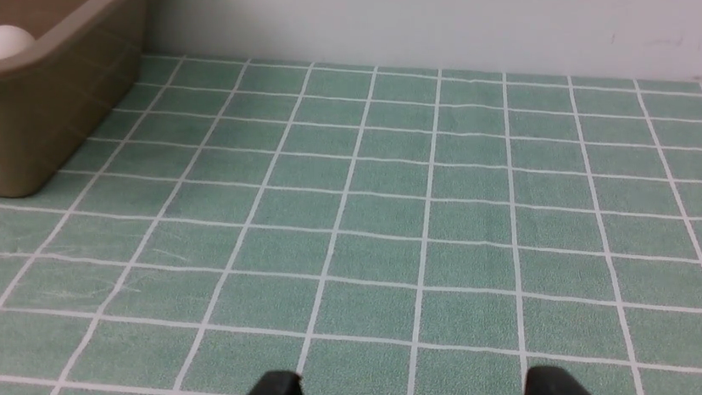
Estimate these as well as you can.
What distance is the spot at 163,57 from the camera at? 59.0 cm.
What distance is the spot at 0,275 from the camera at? 37.4 cm.
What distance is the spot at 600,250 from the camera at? 39.3 cm.
